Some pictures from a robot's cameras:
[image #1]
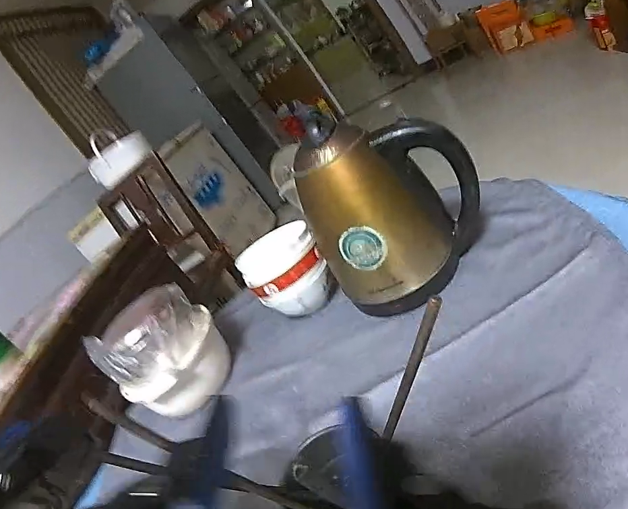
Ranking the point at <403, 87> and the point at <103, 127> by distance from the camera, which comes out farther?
the point at <403, 87>
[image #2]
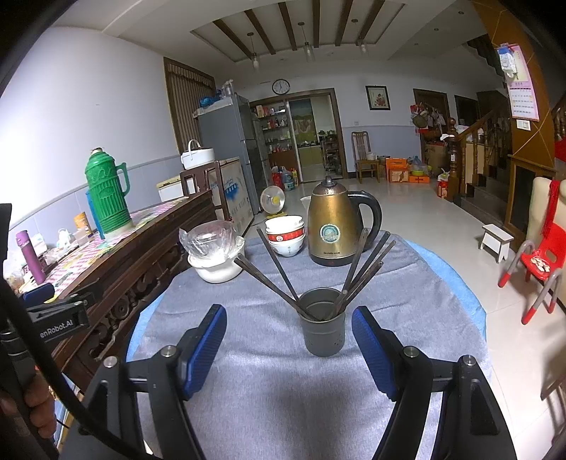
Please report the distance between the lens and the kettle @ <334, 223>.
About 0.55 m from the camera.
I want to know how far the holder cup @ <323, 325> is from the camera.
Approximately 0.31 m.
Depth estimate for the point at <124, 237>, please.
Maybe 0.56 m.
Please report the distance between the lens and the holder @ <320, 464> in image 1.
Approximately 0.27 m.
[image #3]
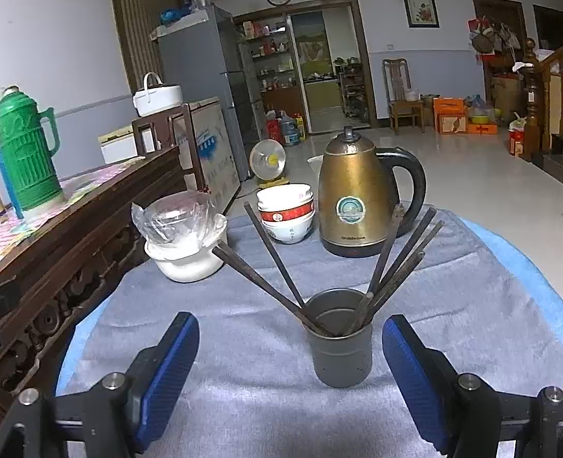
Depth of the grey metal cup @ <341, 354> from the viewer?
That's 0.32 m.
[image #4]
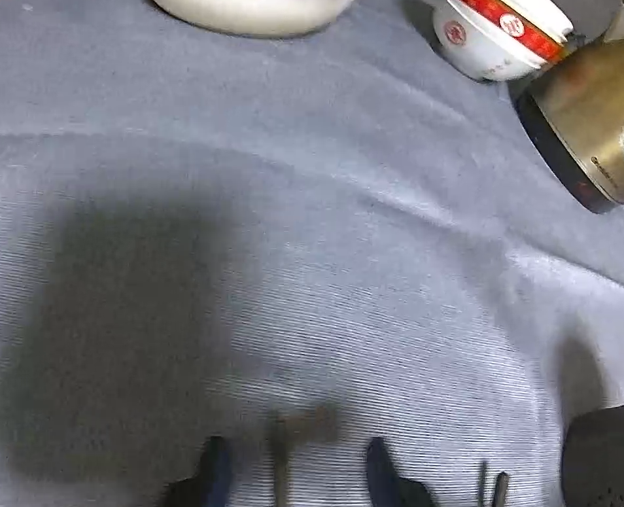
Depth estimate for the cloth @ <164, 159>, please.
Looks like 0.17 m.
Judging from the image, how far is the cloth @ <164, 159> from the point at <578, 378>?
Straight line: 0.28 m.
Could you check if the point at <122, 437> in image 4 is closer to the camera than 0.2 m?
yes
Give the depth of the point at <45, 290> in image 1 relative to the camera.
It's roughly 1.68 m from the lens.
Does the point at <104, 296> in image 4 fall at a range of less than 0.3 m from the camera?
yes
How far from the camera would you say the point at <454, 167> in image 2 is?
It's about 2.25 m away.
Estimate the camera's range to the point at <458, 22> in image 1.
The depth is 3.59 m.
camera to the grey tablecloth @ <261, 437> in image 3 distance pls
Maybe 0.31 m.
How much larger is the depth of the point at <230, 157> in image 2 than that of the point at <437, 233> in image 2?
Something like 1.00 m.
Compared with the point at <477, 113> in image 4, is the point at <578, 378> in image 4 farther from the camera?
no
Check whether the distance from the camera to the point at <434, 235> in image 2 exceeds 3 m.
no
